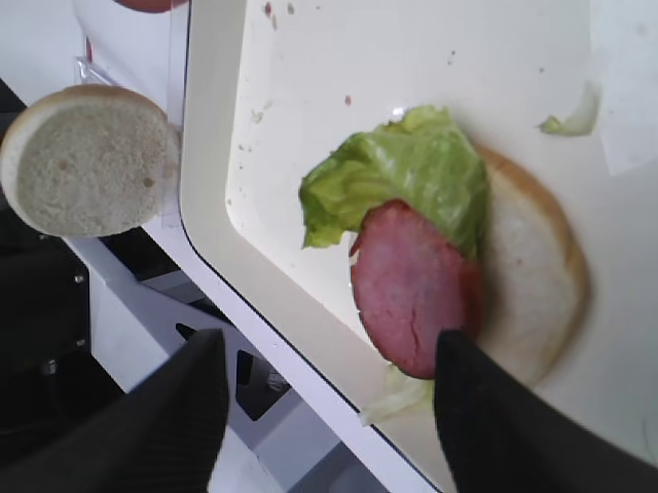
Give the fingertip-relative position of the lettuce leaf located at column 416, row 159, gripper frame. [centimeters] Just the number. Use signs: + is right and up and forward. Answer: (+2.5, +4.0, +4.6)
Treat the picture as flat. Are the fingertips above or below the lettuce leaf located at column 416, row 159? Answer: below
